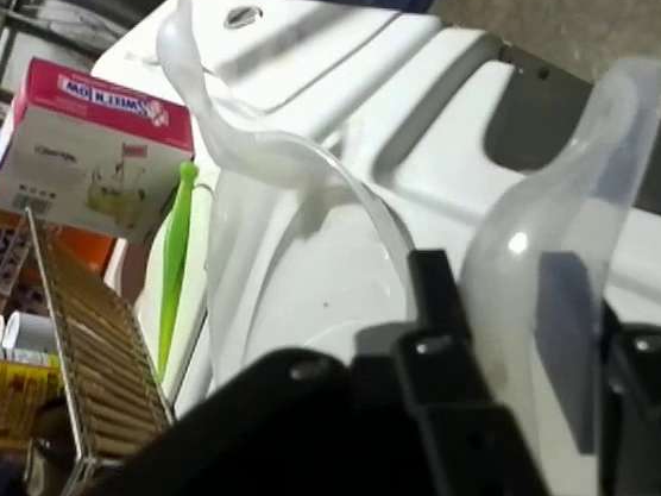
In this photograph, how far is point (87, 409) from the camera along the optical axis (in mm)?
558

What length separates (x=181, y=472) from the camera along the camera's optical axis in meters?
0.10

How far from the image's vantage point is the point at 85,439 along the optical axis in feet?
1.73

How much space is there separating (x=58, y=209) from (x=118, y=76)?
0.38 m

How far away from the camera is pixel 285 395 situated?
11.5 centimetres

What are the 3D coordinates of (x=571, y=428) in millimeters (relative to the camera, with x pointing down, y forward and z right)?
(30, 146, 40)

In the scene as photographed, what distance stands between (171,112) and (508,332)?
2.207 ft

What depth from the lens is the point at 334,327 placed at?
0.51 meters

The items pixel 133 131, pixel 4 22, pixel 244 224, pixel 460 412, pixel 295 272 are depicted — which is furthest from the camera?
pixel 4 22

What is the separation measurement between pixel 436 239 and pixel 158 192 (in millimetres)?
405

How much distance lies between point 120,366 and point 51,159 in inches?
8.31

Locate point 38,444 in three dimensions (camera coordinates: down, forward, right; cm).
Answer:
(13.1, 59.2, -19.5)

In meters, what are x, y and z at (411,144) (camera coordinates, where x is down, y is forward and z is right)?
(-0.068, 0.569, 0.053)

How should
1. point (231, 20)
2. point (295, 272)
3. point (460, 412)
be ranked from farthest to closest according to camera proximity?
point (231, 20), point (295, 272), point (460, 412)

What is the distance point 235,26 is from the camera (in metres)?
0.93

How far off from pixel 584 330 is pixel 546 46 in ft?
6.20

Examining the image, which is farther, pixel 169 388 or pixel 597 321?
pixel 169 388

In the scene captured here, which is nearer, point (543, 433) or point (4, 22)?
point (543, 433)

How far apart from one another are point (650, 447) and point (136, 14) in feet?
7.96

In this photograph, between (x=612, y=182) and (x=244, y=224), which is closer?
(x=612, y=182)

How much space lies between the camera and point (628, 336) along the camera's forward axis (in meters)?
0.13

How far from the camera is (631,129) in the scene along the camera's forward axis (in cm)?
16.7

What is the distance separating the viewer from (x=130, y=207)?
0.81m
